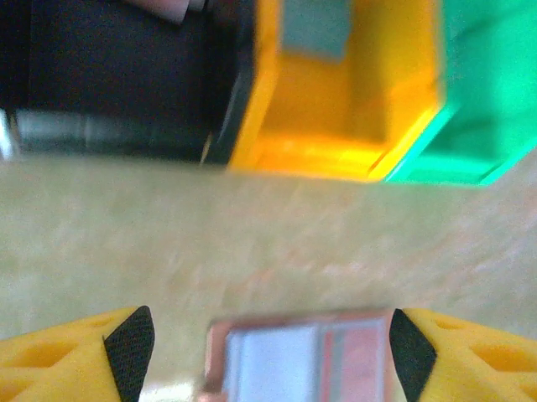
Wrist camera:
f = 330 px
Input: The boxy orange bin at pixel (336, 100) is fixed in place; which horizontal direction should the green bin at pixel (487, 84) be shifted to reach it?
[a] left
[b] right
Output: a
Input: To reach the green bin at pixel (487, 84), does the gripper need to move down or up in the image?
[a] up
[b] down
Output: a
